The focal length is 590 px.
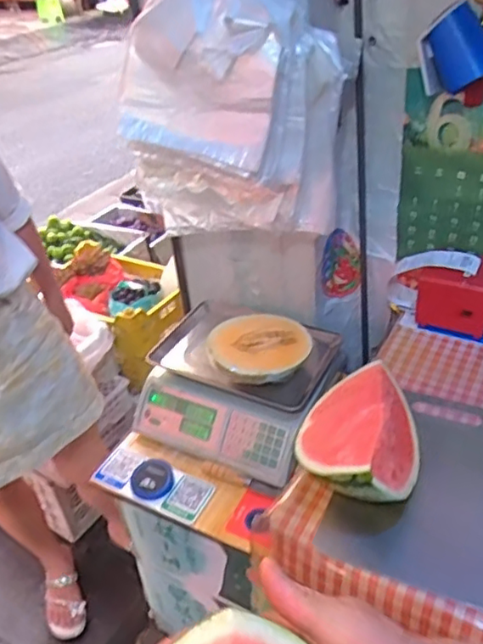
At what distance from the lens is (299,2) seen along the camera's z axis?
36.48 inches

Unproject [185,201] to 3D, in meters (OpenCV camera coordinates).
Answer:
(-0.112, -0.240, 1.167)

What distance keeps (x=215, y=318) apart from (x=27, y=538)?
71.3 cm

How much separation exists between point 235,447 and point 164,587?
0.490 metres

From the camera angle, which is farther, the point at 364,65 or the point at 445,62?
the point at 364,65

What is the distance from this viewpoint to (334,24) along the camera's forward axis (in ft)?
3.301

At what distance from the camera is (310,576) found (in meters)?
0.786

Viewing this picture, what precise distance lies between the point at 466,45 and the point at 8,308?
88.0 centimetres

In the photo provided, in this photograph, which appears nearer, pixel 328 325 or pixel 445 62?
pixel 445 62

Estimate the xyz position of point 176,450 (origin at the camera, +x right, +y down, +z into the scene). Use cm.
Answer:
(-12.3, 24.4, 112.8)

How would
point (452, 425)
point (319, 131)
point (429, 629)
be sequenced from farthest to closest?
point (319, 131) > point (452, 425) > point (429, 629)

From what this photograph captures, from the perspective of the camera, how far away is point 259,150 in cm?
96.3

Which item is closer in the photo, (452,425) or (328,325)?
(452,425)

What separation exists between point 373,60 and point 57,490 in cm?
129.8

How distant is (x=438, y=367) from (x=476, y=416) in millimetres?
136

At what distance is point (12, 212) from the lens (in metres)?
1.126

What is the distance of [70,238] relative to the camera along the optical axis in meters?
2.395

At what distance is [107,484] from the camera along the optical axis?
1.092 metres

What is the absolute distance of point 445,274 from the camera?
1.075 m

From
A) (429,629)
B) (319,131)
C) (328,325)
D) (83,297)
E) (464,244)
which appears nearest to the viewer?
(429,629)

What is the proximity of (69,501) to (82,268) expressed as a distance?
69.5cm

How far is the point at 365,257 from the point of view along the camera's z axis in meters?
1.265

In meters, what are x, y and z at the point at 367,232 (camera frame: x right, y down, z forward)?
(0.264, -0.188, 1.229)
